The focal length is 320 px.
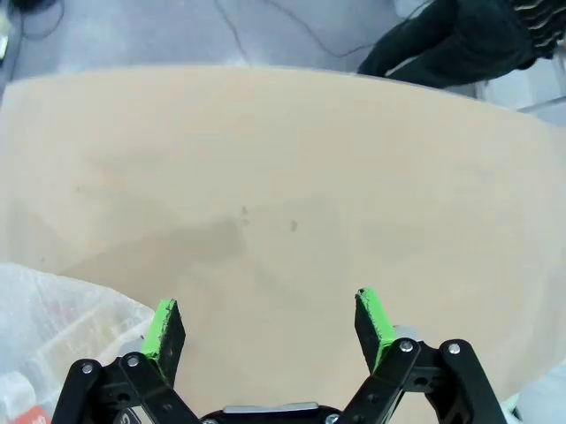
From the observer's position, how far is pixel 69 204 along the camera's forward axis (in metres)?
0.302

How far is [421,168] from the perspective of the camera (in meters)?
0.406

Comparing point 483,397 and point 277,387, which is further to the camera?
point 277,387

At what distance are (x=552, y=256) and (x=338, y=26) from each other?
138.2 centimetres

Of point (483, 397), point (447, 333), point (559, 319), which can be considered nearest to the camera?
point (483, 397)

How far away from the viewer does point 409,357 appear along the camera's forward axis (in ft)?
0.312

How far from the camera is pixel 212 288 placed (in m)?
0.345

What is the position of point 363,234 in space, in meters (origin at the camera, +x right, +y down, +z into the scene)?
(0.092, 0.008, 0.387)

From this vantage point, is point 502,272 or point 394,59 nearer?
point 502,272

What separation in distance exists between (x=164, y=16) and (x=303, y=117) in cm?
128.4

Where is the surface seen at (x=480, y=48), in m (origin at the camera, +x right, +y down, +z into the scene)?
(0.520, -0.490, 0.663)

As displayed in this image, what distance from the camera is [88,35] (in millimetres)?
1082

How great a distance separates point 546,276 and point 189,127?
0.688 m

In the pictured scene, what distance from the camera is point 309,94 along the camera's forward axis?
368 millimetres

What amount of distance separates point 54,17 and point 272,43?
3.791 ft

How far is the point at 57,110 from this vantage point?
29.2 centimetres

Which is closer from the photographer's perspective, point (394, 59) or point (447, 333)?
point (447, 333)

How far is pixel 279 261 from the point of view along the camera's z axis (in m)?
0.363

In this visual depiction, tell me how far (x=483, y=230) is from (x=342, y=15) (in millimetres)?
1409

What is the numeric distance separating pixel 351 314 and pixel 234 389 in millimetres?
174

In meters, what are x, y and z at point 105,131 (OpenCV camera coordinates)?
(-0.208, -0.110, 0.310)

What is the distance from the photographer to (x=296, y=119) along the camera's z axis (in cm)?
36.4

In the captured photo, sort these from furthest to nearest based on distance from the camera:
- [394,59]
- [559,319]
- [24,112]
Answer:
[394,59] → [559,319] → [24,112]
